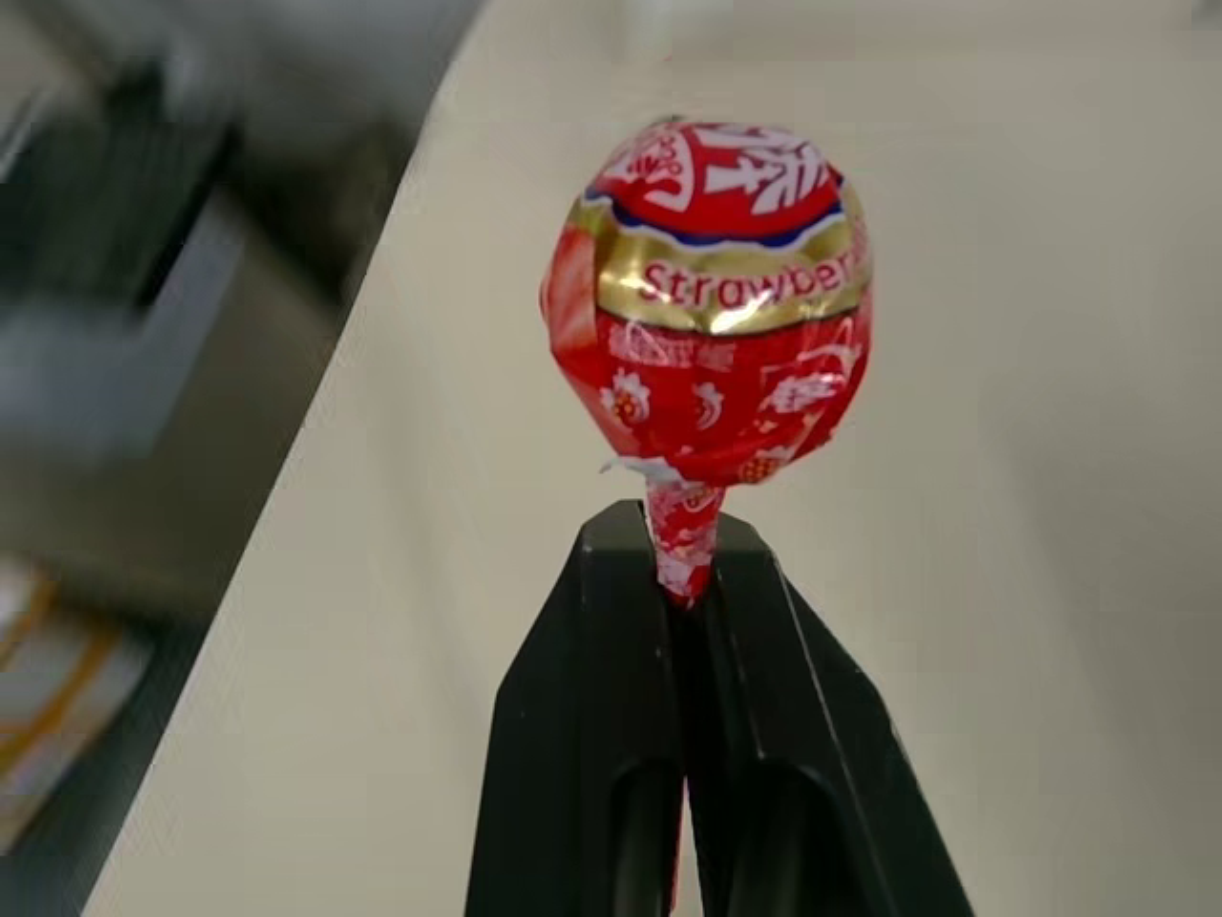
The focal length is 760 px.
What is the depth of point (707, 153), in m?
0.066
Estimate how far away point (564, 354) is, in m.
0.067
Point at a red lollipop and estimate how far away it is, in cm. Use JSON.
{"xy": [711, 289], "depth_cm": 6.1}
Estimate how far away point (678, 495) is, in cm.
6.8
